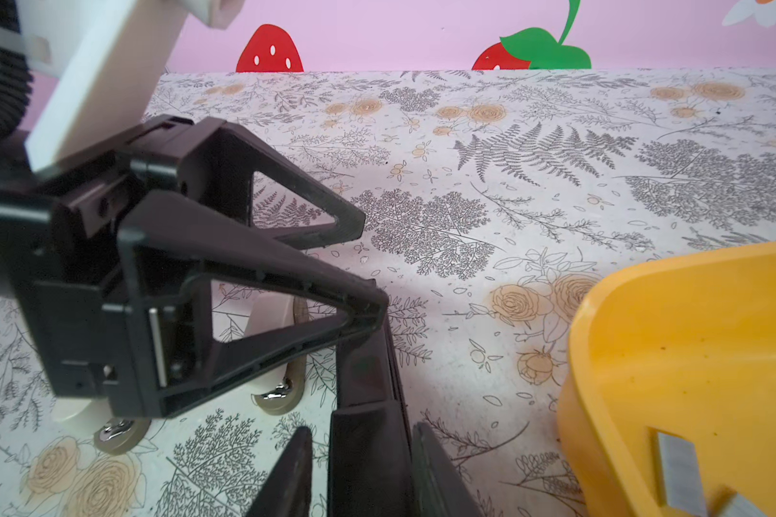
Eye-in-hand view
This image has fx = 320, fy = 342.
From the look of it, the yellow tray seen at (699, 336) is 16 centimeters from the camera.
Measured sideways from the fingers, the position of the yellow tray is 16 centimeters right.
